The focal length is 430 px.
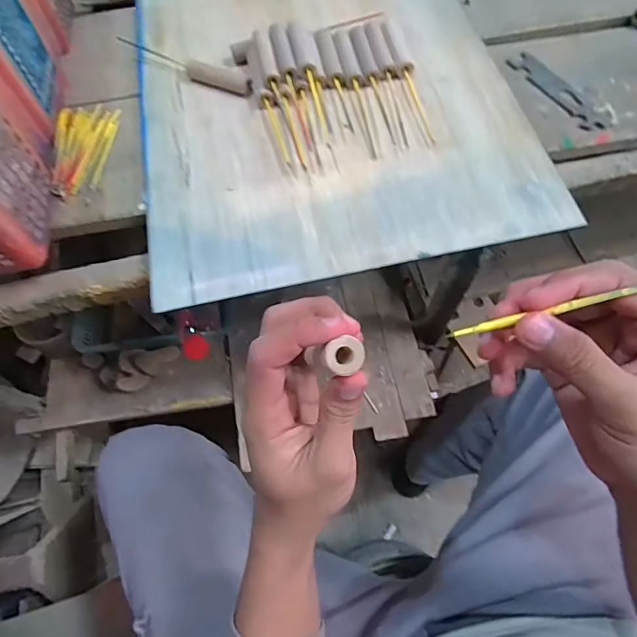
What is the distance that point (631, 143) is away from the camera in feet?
1.489

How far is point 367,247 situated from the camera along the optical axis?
0.400 metres

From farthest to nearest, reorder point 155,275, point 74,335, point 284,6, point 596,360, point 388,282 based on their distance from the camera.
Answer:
point 388,282
point 74,335
point 284,6
point 155,275
point 596,360

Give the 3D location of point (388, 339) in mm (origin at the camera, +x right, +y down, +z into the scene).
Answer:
(117, 36, 727)

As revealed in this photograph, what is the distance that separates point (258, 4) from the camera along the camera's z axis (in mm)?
560

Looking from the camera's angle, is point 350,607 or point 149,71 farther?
point 149,71

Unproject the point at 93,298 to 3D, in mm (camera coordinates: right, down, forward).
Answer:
(-223, -20, 431)

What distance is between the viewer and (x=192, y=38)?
53.6cm

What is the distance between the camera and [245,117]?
1.550 feet

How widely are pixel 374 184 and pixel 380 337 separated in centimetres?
34.5

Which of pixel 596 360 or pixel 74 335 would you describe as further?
pixel 74 335

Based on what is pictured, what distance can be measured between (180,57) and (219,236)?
0.895ft

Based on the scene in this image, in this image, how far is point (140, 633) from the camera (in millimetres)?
372

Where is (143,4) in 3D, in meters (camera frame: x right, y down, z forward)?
(-0.230, -0.412, 0.569)

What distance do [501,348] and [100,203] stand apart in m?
0.412

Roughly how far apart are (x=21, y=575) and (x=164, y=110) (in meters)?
0.691

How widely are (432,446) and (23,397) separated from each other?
2.144 ft

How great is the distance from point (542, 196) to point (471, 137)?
0.095 metres

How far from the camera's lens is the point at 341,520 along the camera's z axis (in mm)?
894

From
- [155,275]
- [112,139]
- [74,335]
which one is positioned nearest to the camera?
[155,275]

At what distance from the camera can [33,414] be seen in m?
0.655

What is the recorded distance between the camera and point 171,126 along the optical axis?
478 mm

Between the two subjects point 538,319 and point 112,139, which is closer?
point 538,319
